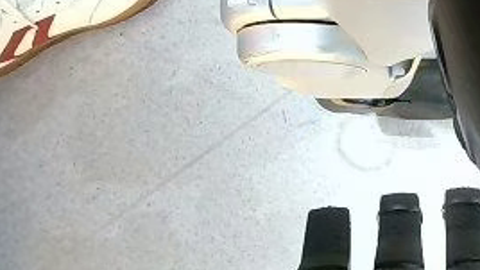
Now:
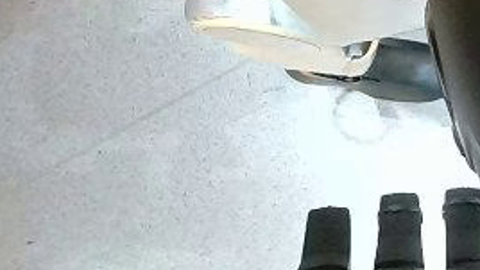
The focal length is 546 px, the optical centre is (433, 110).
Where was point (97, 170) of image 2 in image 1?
[148, 222]
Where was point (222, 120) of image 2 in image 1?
[263, 159]
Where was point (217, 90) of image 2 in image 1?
[254, 130]
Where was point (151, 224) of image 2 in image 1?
[205, 269]
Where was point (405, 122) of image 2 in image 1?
[440, 140]
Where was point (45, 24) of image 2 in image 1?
[84, 86]
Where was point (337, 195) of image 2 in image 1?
hidden
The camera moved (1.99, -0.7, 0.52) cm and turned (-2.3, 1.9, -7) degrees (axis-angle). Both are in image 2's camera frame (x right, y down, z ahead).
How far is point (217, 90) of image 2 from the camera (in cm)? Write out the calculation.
In image 1: (254, 130)
Lens distortion: small
Without the rotation = (254, 130) rotated by (2.3, -1.9, 7) degrees = (234, 85)
Parallax in x = 234 - 217 = 17 px
Pixels from centre = 234 - 433 = -199 px
Depth = (focal length · move right - pixels from centre · move ahead) / parallax = (546 · 1.99 - (-199) · 0.52) / 17 = (1086.54 - (-103.48)) / 17 = 1190.02 / 17 = 70.0 cm
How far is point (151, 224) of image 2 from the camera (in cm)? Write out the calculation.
In image 1: (205, 269)
Lens distortion: small
Without the rotation = (205, 269) rotated by (2.3, -1.9, 7) degrees = (169, 218)
Parallax in x = 169 - 151 = 18 px
Pixels from centre = 169 - 433 = -264 px
Depth = (focal length · move right - pixels from centre · move ahead) / parallax = (546 · 1.99 - (-264) · 0.52) / 18 = (1086.54 - (-137.28)) / 18 = 1223.82 / 18 = 68.0 cm
